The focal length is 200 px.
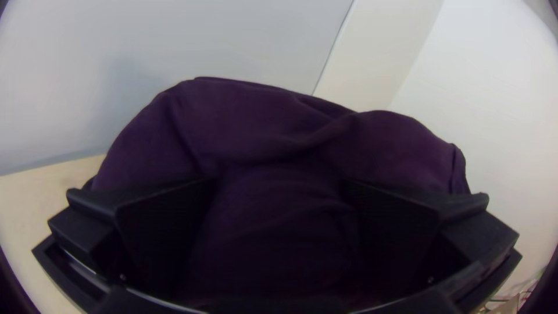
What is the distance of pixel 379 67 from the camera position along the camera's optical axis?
759 mm

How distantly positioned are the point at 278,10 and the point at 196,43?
0.16 meters

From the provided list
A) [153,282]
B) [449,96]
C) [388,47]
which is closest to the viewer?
[153,282]

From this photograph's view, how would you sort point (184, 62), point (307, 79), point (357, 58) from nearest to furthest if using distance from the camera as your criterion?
point (184, 62) → point (307, 79) → point (357, 58)

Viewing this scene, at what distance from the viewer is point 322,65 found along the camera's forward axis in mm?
517

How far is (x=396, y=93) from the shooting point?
3.906ft

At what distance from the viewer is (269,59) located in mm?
394

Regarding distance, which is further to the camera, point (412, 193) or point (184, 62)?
point (184, 62)

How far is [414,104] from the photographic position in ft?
3.67

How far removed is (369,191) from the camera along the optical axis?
0.07 m

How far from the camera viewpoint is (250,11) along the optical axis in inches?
11.50

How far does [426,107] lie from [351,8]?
102.6cm

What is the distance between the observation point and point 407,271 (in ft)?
0.15

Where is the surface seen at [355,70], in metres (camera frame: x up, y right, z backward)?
(0.222, 0.269, -0.650)

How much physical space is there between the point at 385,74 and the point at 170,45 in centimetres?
92.5

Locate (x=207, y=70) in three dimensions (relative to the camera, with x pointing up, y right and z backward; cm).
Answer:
(11.0, -12.7, -32.3)

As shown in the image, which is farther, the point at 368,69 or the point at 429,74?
the point at 429,74

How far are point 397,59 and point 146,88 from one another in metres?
1.03

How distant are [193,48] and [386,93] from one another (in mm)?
1113

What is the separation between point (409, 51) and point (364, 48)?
1.775 feet

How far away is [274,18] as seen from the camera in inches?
12.96

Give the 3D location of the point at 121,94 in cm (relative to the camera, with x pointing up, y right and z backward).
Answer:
(6.2, -25.1, -23.9)

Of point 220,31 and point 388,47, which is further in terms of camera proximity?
point 388,47
